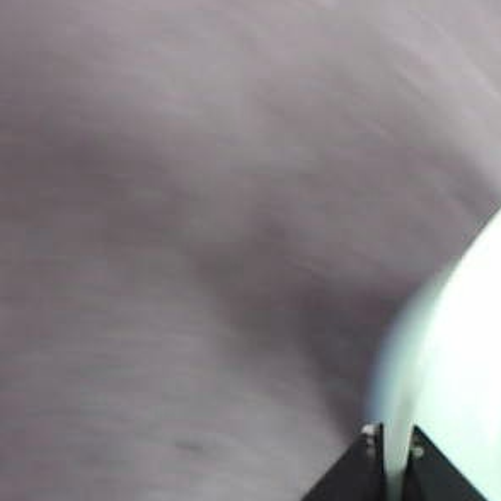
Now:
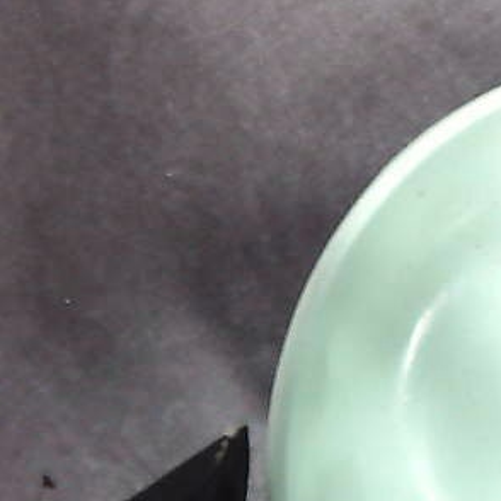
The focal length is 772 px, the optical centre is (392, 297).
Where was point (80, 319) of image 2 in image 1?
[237, 342]
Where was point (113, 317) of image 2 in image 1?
[257, 345]
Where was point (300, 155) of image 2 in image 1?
[384, 266]
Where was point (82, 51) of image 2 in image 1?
[264, 184]
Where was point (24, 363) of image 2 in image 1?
[198, 364]
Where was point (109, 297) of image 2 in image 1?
[257, 332]
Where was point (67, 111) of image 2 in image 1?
[249, 216]
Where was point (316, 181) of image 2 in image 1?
[391, 283]
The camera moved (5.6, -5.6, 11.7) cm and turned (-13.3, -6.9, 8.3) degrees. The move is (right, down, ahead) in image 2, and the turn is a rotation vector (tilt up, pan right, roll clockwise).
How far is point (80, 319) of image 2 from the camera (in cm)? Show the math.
In image 1: (237, 342)
Lens distortion: small
With the camera's turn undone = (237, 342) rotated by (13.3, 6.9, -8.3) degrees = (326, 178)
Parallax in x = 326 - 80 = 246 px
Pixels from centre = 326 - 392 = -66 px
Depth = (focal length * move right - pixels from centre * move ahead) / parallax = (772 * 5.6 - (-66) * 11.7) / 246 = (4323.2 - (-772.2)) / 246 = 5095.4 / 246 = 20.7 cm
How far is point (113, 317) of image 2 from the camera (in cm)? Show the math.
In image 1: (257, 345)
Lens distortion: small
With the camera's turn undone = (257, 345) rotated by (13.3, 6.9, -8.3) degrees = (346, 178)
Parallax in x = 346 - 113 = 233 px
Pixels from centre = 346 - 392 = -46 px
Depth = (focal length * move right - pixels from centre * move ahead) / parallax = (772 * 5.6 - (-46) * 11.7) / 233 = (4323.2 - (-538.2)) / 233 = 4861.4 / 233 = 20.9 cm
